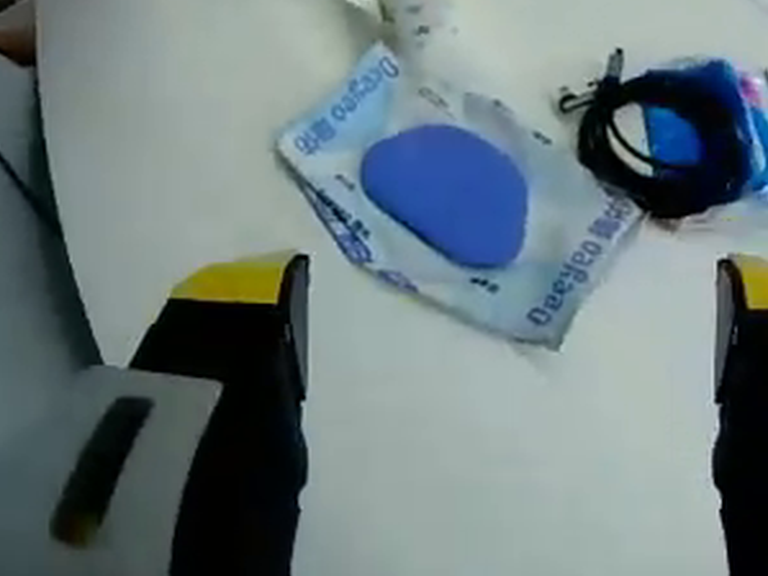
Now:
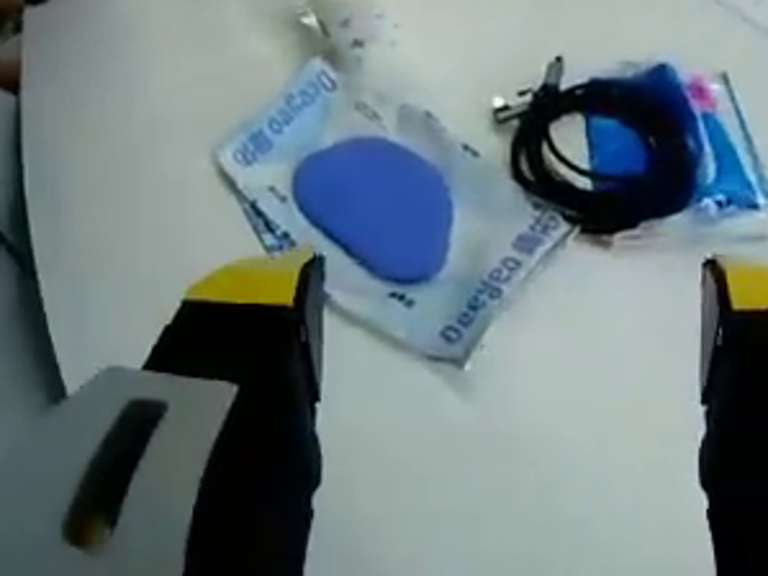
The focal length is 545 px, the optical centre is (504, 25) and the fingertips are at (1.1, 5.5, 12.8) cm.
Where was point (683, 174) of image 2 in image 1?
[737, 163]
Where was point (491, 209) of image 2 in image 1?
[566, 195]
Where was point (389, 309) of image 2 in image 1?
[472, 295]
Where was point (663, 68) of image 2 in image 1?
[720, 64]
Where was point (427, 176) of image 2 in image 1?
[499, 163]
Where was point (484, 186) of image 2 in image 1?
[557, 173]
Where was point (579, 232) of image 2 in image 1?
[650, 217]
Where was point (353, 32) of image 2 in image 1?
[420, 19]
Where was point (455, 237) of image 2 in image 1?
[531, 224]
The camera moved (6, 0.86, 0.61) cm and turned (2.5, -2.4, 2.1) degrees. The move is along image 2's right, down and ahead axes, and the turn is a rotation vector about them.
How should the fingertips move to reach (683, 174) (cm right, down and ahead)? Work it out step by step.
In image 1: (737, 163)
Lens distortion: too large to triangulate
Depth ≈ 30.5 cm
Right of the camera ≈ 10.7 cm
Down from the camera ≈ 8.9 cm
Offset = (right, down, depth) − fingertips = (10.7, 8.9, 30.5) − (1.1, 5.5, 12.8) = (9.6, 3.4, 17.7) cm
Between the fingers? no
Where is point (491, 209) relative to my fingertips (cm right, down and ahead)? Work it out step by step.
In image 1: (566, 195)
Lens distortion: small
With the camera's turn undone = (566, 195) rotated by (-2.5, 2.4, -2.1) degrees = (597, 220)
Shift in x = 597 − 491 = 106 px
Pixels from centre = 597 − 504 = 93 px
Depth = (focal length × move right − pixels from centre × move ahead) / shift = (545 × 6 − 93 × 0.61) / 106 = (3270 − 56.73) / 106 = 3213.27 / 106 = 30.3 cm
Right of the camera ≈ -0.7 cm
Down from the camera ≈ 10.6 cm
Offset = (right, down, depth) − fingertips = (-0.7, 10.6, 30.3) − (1.1, 5.5, 12.8) = (-1.8, 5.1, 17.5) cm
Between the fingers? no
